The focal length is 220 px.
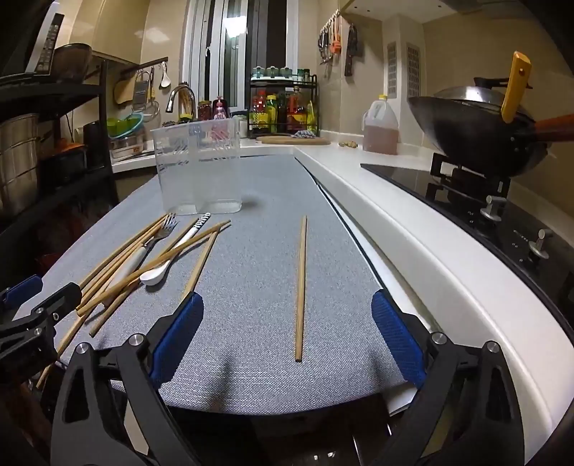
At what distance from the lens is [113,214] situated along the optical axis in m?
0.353

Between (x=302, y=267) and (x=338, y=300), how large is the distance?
0.184 feet

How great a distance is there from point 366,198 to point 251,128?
1121 millimetres

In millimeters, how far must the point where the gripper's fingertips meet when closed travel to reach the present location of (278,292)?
67

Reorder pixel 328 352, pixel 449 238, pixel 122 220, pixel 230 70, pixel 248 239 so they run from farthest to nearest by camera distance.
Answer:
1. pixel 230 70
2. pixel 122 220
3. pixel 248 239
4. pixel 449 238
5. pixel 328 352

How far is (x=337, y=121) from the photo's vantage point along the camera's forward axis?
0.960 metres

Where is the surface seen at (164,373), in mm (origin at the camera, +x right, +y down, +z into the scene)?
(-47, 53, 62)

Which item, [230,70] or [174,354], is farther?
[230,70]

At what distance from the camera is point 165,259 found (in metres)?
0.221

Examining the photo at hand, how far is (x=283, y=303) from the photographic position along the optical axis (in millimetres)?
181

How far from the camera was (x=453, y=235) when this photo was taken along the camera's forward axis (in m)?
0.187

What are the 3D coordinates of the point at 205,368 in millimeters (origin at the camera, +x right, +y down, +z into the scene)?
(-55, 91, 121)

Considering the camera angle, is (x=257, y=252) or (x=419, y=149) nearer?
(x=257, y=252)

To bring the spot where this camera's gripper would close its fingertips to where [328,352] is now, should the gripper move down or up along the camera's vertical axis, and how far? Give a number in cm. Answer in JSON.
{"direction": "down", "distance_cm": 4.6}

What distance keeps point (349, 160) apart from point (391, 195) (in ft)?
1.007

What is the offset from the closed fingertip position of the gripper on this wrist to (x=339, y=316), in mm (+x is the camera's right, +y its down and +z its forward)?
(42, 31, 38)

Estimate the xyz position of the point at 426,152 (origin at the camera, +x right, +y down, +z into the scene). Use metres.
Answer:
(0.651, -0.380, 0.824)

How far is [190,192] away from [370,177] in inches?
12.58

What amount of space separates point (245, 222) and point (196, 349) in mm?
214

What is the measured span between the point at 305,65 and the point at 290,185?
121.5 centimetres

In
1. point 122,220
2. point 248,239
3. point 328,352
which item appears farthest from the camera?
point 122,220

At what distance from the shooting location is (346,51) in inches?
28.94

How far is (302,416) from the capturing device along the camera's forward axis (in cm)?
9.9

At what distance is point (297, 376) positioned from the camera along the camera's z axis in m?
0.121

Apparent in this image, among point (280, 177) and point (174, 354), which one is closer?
point (174, 354)

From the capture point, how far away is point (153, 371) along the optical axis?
56mm

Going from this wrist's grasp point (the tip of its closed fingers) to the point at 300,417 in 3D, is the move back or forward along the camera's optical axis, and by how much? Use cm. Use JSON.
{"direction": "back", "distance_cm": 3.1}
